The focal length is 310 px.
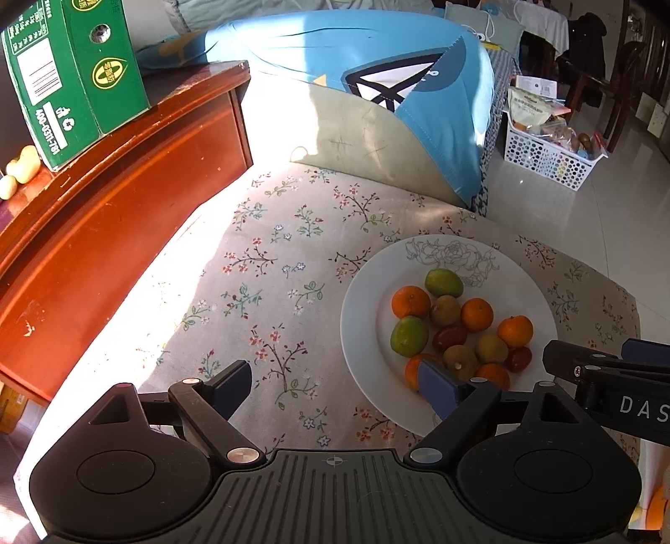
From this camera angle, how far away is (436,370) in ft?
0.396

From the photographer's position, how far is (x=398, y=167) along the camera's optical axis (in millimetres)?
349

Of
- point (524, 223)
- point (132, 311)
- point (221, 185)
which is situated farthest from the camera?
point (524, 223)

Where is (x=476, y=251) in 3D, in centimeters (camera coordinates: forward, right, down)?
(29.6, 14.4, -3.9)

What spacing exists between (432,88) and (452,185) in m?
0.116

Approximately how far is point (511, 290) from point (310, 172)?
285 mm

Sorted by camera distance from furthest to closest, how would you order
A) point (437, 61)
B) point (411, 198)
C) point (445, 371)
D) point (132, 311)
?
point (411, 198) → point (132, 311) → point (437, 61) → point (445, 371)

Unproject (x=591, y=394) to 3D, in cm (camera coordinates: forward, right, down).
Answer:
(9.6, 11.1, 4.6)

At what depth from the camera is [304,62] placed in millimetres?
288

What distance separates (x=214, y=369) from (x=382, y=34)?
14.10 inches

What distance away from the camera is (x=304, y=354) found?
261mm

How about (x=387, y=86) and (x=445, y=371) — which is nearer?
(x=445, y=371)

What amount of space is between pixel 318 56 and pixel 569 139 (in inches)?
40.28

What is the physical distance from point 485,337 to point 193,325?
10.46 inches

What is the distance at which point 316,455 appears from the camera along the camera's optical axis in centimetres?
6.1

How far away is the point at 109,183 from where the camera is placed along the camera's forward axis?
0.240 metres

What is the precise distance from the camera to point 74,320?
0.250 metres

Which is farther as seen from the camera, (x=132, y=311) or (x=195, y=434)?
(x=132, y=311)

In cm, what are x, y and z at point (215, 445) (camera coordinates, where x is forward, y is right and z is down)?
(6.4, -2.9, 3.7)

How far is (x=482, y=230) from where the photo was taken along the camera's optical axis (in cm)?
32.3

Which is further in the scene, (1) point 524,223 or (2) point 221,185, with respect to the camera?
(1) point 524,223

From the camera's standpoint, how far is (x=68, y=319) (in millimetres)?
242

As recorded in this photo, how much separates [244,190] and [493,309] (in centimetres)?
33.3
